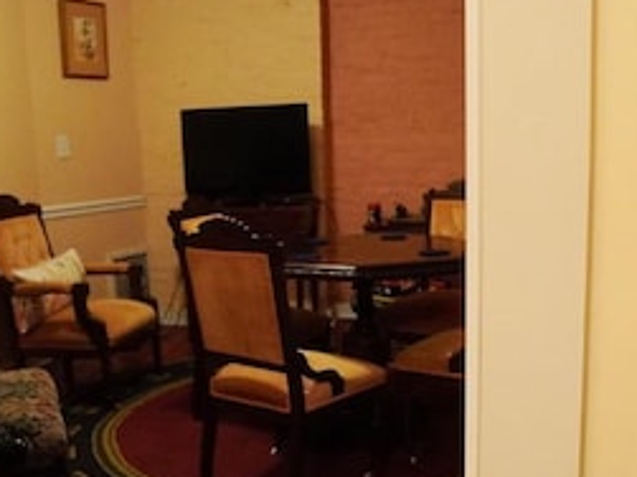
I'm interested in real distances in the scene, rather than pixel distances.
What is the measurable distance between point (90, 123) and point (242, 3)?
1.27m

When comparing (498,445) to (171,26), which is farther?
(171,26)

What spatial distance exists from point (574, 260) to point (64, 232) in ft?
14.2

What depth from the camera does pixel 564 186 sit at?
0.69 m

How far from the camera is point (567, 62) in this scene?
2.23ft

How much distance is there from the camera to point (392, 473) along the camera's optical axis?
288 centimetres

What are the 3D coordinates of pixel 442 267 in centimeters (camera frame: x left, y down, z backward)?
(-49, 12, -300)

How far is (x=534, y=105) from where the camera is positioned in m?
0.69

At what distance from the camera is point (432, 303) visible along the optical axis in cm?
357

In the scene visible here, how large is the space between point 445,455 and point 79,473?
1.46 meters

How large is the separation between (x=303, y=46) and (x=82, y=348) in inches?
99.3

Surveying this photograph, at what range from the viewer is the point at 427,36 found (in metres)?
5.06

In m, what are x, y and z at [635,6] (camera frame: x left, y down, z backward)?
(-0.28, -0.20, -0.68)

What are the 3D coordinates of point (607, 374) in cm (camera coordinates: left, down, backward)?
(-28, 13, -73)

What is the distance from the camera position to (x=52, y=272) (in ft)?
12.5

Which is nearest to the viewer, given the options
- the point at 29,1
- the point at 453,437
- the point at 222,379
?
the point at 222,379

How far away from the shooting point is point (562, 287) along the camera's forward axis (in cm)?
71

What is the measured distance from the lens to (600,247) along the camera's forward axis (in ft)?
2.34

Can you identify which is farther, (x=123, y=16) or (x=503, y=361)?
(x=123, y=16)

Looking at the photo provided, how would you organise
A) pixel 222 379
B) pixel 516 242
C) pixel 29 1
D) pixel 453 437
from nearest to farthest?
pixel 516 242, pixel 222 379, pixel 453 437, pixel 29 1

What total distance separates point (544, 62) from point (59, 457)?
1988 mm

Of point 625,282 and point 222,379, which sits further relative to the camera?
point 222,379

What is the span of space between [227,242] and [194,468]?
107 cm
